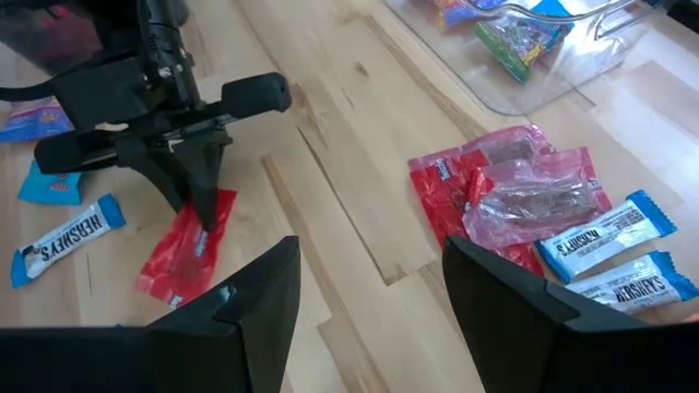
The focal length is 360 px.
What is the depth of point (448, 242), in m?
0.104
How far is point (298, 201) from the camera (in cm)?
29.6
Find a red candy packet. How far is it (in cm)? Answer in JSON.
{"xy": [178, 269], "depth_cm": 27.1}
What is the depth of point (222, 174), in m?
0.318
